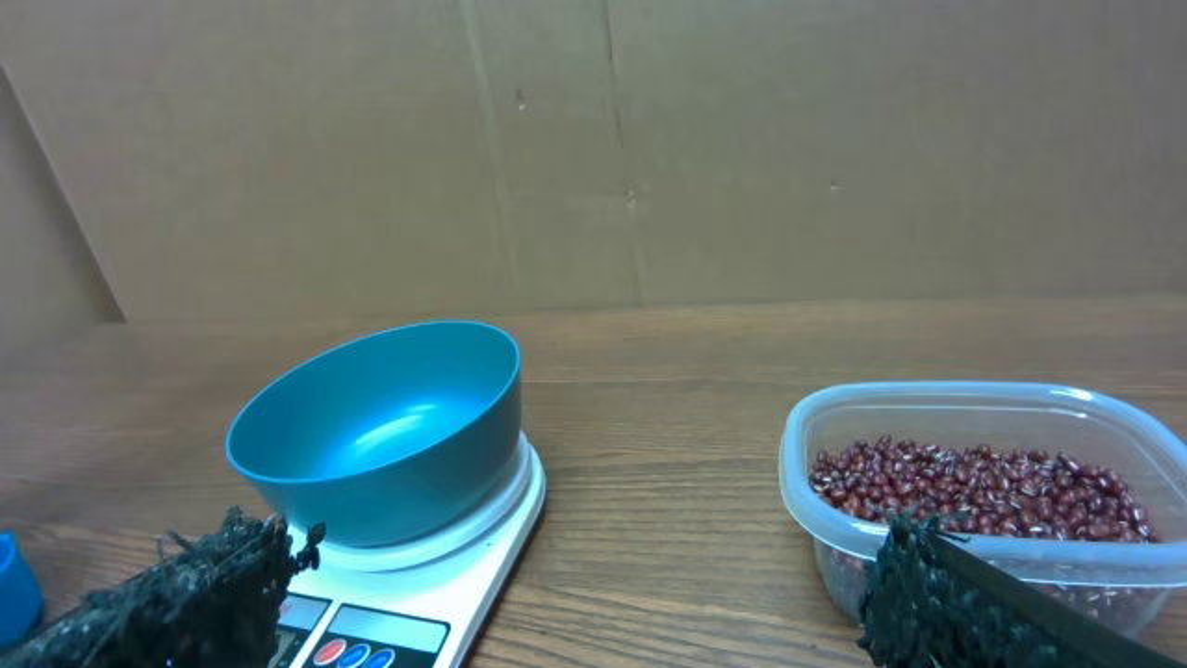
Q1. The bowl located at (373, 438) width in centimeters?
A1. 14 cm

Q2. Which is further into the scene, the bowl located at (373, 438) or the scale?
A2. the bowl

Q3. I need the actual distance from the scale located at (390, 609) to the bowl located at (373, 438), not the on-screen one. I need it in centimeters.
A3. 13 cm

